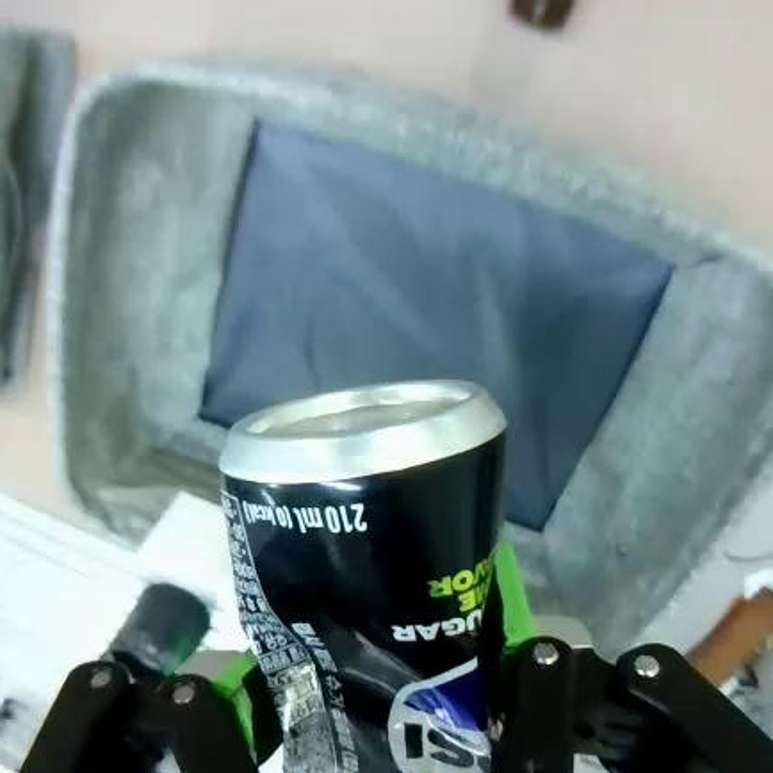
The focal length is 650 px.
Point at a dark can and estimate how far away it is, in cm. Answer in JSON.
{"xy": [362, 517], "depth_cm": 10.0}
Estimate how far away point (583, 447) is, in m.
0.331
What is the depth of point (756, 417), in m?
0.230
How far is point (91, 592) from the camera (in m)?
0.632
